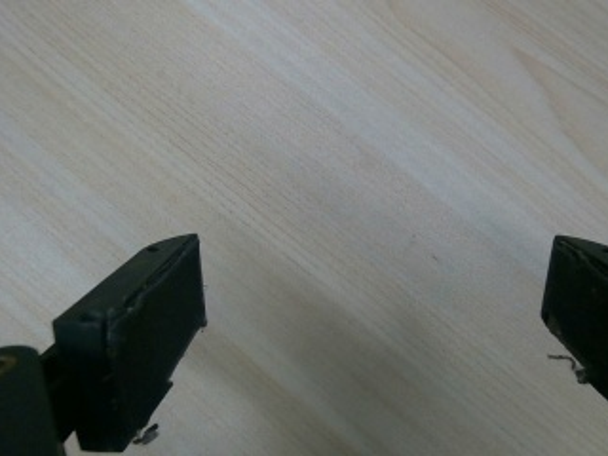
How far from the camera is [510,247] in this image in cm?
13.8

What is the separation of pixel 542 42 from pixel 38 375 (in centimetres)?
18.8

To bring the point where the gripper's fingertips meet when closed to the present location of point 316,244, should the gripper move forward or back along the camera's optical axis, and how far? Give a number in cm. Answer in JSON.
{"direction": "forward", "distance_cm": 2.6}

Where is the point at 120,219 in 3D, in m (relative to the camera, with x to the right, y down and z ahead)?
(-0.059, -0.003, 0.139)

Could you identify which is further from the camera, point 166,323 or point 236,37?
point 236,37

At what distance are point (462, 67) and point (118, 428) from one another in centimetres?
15.5

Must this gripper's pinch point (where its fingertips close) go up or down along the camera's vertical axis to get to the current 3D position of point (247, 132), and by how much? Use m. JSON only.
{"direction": "up", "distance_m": 0.040}

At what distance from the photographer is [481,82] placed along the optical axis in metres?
0.15

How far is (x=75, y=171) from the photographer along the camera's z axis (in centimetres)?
14.3

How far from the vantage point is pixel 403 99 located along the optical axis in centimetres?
15.0

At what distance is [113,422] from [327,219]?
89 mm

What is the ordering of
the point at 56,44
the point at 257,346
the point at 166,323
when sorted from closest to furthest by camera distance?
the point at 166,323
the point at 257,346
the point at 56,44

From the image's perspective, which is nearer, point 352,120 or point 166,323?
point 166,323

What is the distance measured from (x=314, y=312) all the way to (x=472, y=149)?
0.08 metres

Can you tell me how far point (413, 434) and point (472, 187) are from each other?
0.08 metres

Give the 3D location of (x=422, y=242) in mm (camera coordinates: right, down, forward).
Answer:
(41, 5, 138)

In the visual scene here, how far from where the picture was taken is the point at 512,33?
0.16 m

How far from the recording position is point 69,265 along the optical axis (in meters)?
0.14

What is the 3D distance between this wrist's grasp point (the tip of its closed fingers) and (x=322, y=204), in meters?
0.04

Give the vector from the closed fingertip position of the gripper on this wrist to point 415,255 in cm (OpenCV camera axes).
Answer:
(2.0, 0.3, 2.6)

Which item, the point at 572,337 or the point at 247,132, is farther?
the point at 247,132

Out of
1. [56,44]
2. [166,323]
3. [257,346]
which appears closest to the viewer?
[166,323]

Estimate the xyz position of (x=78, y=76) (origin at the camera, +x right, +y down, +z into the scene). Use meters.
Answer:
(-0.078, -0.053, 0.150)

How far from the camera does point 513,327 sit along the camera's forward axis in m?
0.13

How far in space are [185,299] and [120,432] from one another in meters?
0.03

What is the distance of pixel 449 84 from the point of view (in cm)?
15.1

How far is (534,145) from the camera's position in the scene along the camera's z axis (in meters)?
0.15
